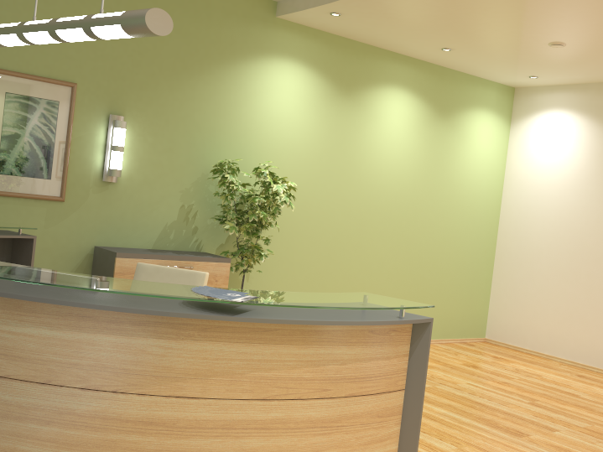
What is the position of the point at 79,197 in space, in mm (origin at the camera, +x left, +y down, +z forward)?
(1893, -243, 6283)

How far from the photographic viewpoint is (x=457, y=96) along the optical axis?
9099 mm

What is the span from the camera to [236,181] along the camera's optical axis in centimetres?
677

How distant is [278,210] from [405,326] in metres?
3.52

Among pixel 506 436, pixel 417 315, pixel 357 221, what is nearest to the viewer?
pixel 417 315

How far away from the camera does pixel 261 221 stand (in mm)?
6939

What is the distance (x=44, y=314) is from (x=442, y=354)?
20.9 feet

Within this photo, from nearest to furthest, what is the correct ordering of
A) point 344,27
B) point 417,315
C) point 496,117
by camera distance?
1. point 417,315
2. point 344,27
3. point 496,117

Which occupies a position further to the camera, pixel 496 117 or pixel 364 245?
pixel 496 117

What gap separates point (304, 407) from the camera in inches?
124

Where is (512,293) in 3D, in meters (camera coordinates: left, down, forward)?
(-2.69, 0.87, 9.59)

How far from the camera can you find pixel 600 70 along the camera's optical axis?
8.17 metres

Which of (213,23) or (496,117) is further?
(496,117)

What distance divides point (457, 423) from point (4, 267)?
3.86 metres

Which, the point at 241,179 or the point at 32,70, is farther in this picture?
the point at 241,179

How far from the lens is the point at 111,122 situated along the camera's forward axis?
251 inches

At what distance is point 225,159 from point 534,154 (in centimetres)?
436

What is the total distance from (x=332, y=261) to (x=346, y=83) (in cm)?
193

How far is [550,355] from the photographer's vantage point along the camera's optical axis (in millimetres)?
9115

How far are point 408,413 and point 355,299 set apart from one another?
2.06 ft

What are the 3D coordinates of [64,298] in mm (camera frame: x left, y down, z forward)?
(927, 282, 2887)

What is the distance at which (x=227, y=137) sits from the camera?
23.4 ft

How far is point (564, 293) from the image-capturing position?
9.02 meters
